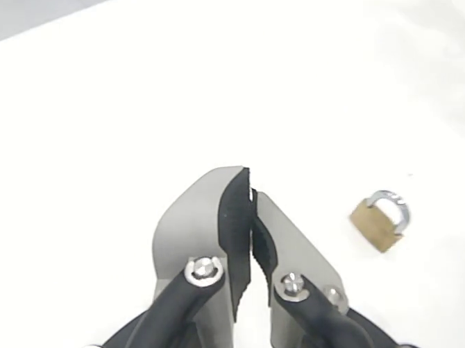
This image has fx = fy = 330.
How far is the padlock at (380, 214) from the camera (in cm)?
26.7
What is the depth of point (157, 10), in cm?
43.2
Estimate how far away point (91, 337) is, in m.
0.239
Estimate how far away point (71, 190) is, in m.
0.293
